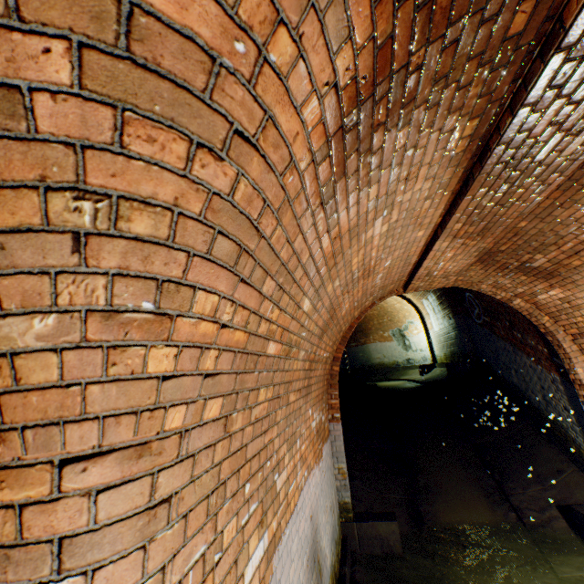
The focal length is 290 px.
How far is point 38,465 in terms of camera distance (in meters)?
0.72

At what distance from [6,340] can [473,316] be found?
35.0ft

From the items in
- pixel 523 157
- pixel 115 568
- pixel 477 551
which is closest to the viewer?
pixel 115 568

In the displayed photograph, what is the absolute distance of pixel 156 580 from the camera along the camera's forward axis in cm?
84

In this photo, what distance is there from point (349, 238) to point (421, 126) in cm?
83

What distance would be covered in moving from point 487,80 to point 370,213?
37.1 inches

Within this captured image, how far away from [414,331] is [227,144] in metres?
17.7

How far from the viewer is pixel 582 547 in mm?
4582

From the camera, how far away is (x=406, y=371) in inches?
675

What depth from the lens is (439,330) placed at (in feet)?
42.8

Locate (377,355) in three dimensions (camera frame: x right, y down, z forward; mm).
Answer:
(5588, 4154, 19125)

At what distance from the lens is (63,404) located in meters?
0.72

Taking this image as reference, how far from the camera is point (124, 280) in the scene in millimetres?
749

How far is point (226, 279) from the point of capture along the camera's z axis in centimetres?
102

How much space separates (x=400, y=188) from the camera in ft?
7.06

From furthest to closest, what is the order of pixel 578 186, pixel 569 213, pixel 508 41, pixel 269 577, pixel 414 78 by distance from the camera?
pixel 569 213 > pixel 578 186 > pixel 269 577 > pixel 508 41 > pixel 414 78

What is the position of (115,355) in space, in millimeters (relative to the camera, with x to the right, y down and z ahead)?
(-463, 166, 766)

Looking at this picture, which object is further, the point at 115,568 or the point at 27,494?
the point at 115,568

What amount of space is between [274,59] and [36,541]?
1.37 meters

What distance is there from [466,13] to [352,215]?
103 centimetres

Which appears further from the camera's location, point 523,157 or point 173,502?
point 523,157

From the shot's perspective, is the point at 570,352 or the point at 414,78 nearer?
the point at 414,78

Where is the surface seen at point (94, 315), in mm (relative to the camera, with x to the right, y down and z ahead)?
(-493, 58, 728)
